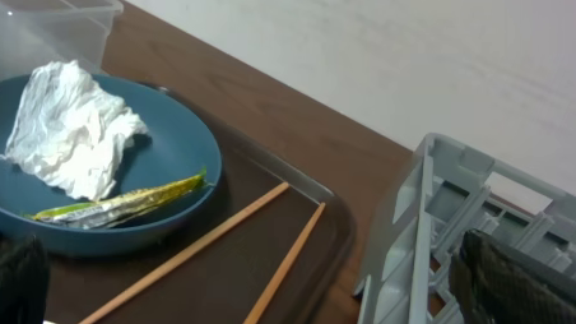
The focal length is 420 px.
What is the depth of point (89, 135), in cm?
35.1
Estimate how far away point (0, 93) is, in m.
0.337
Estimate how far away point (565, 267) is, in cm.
37.5
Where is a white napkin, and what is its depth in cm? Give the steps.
Location: (75, 128)
Endpoints: (20, 100), (121, 155)
Span in the image = √((121 − 20)² + (155 − 100)²) = 115 px
Physical span ≈ 10.1 cm
Depth = focal length × physical span ÷ span in the image = 420 × 10.1 ÷ 115 = 36.9 cm
